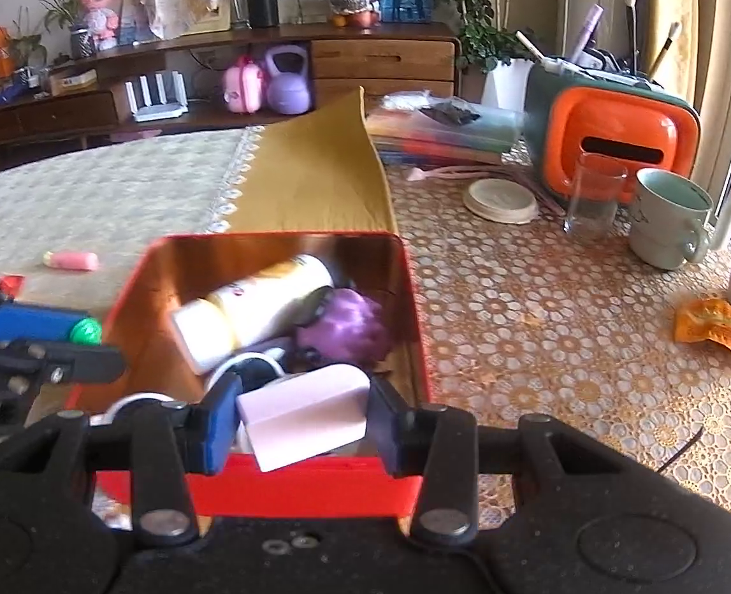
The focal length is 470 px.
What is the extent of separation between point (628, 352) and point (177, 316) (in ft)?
1.059

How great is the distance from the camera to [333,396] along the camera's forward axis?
0.128 meters

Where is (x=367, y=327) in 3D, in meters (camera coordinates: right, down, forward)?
(0.001, 0.018, 0.277)

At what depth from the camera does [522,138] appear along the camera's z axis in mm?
533

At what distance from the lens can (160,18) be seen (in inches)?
62.27

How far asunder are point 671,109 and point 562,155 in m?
0.137

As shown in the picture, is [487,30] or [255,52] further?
[255,52]

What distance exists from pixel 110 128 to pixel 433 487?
210.6 centimetres

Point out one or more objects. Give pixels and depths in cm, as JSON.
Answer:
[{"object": "pale pink block", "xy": [306, 410], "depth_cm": 12.7}]

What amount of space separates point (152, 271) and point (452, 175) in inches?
14.30

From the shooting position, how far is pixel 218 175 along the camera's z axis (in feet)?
1.797

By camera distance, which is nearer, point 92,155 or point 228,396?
point 228,396

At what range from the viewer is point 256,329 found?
28.8 centimetres

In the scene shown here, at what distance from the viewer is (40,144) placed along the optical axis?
6.139 ft

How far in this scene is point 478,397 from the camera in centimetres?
30.1

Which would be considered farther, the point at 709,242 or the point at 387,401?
the point at 709,242

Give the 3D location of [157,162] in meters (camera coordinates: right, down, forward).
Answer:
(-0.283, -0.185, 0.588)

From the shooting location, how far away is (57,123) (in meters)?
1.692
